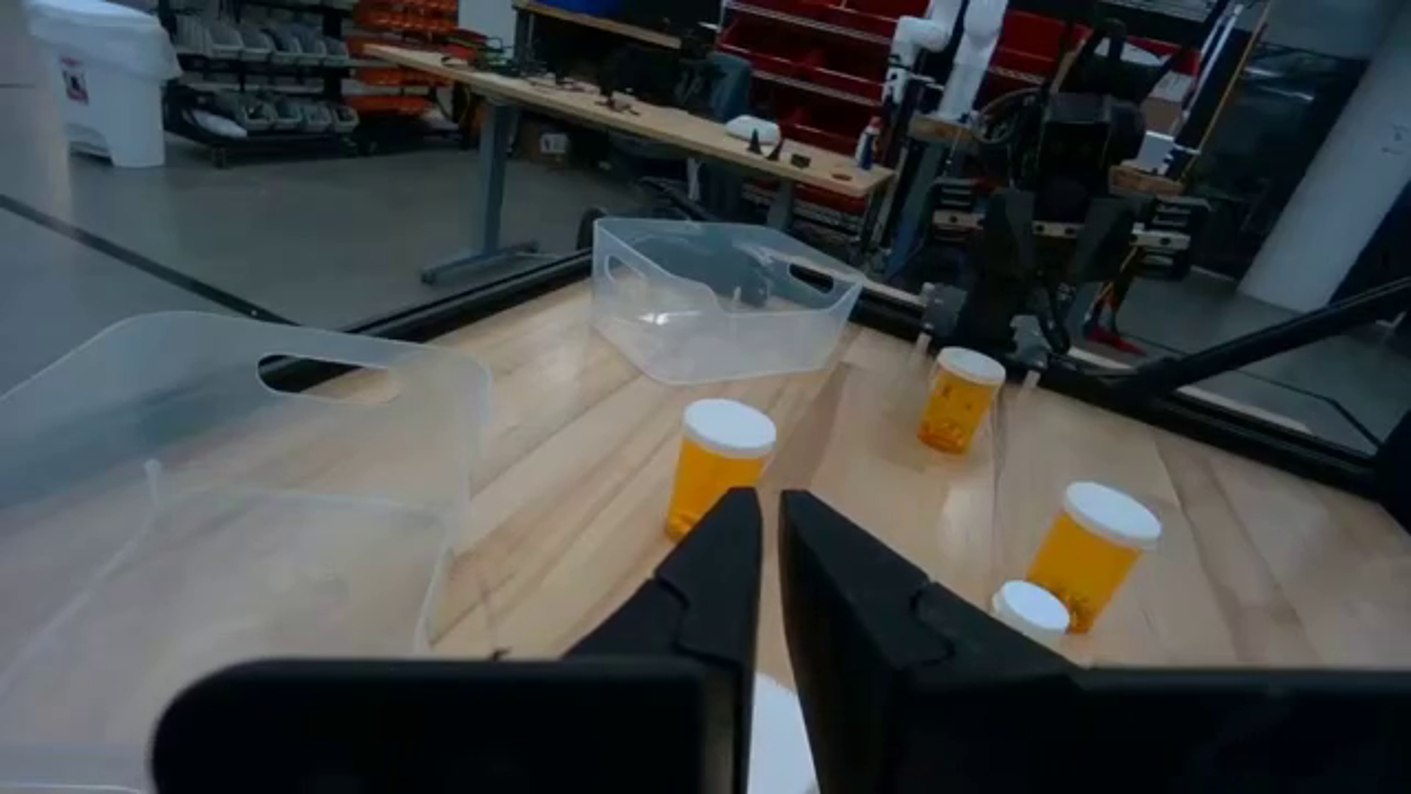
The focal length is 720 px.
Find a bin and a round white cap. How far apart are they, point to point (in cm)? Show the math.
Bin: at (111, 56), depth ≈ 279.2 cm
Round white cap: at (973, 365), depth ≈ 49.7 cm
Gap in the image plane ≈ 288.3 cm
Depth gap = 279.2 - 49.7 = 229.5 cm
Distance = sqrt(gap in the image plane^2 + depth gap^2) = sqrt(288.3^2 + 229.5^2) = 368.5 cm
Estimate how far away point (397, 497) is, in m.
0.334
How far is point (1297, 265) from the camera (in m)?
4.115
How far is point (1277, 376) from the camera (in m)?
3.648
